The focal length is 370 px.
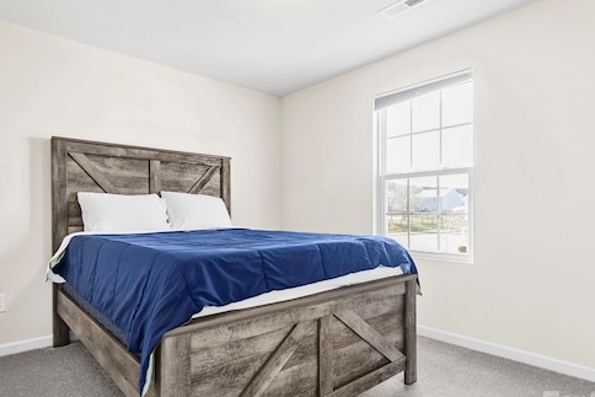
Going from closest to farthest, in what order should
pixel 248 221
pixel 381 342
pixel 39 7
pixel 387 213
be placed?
pixel 381 342 < pixel 39 7 < pixel 387 213 < pixel 248 221

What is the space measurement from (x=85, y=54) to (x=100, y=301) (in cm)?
227

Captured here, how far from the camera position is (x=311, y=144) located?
4193 millimetres

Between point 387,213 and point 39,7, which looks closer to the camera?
point 39,7

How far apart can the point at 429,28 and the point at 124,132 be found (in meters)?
2.70

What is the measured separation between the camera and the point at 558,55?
250 cm

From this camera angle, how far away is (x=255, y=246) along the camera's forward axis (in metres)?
1.72

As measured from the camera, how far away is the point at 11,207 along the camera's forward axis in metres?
2.60

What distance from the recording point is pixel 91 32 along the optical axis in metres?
2.81

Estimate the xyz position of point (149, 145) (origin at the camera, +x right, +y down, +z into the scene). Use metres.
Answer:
(-1.41, -0.50, 3.39)

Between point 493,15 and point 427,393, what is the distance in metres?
2.61

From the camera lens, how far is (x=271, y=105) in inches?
179

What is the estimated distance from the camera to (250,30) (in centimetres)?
287

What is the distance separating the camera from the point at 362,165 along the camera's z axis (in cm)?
368

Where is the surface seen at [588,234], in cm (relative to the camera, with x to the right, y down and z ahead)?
(179, 22, 237)

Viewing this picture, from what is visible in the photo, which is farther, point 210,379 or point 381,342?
point 381,342

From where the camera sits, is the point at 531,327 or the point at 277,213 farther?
the point at 277,213

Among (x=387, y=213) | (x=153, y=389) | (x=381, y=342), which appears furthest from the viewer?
(x=387, y=213)

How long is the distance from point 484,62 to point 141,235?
2839mm

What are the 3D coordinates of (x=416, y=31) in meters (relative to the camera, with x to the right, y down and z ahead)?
(0.93, -1.32, 2.95)

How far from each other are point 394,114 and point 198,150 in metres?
1.98

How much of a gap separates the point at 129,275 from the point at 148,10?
6.44 ft

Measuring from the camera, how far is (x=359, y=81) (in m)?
3.71
